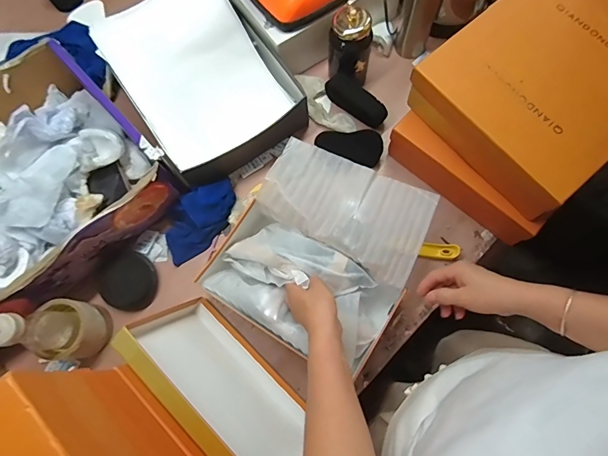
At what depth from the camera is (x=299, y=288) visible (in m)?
0.58

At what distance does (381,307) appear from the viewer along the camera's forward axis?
2.213ft

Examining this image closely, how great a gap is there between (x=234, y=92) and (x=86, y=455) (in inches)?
23.42

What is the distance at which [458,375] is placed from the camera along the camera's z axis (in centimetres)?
45.0

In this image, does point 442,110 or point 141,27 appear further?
point 141,27

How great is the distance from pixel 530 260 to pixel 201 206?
1051 millimetres

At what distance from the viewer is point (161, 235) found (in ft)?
2.39

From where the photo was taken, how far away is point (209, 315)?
2.248 feet

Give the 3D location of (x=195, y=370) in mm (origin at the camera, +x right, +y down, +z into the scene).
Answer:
(-165, 219, 616)

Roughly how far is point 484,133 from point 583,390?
0.39 m

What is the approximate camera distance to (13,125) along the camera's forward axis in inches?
25.90

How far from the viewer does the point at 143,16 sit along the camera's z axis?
0.73 m

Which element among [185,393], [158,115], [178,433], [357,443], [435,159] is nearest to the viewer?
[357,443]

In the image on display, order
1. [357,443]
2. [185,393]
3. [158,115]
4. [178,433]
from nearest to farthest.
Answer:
[357,443], [178,433], [185,393], [158,115]

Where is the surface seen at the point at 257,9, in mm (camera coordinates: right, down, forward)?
(-83, -394, 715)

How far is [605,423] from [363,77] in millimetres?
694

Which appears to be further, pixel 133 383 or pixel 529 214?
pixel 529 214

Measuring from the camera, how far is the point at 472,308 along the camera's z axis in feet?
1.64

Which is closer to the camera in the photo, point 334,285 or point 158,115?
point 334,285

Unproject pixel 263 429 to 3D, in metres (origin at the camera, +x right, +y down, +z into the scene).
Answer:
(-0.060, 0.304, 0.599)

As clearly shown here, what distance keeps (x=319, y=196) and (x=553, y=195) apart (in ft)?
1.10

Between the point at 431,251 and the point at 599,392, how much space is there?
44.3 cm

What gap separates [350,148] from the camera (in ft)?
2.39
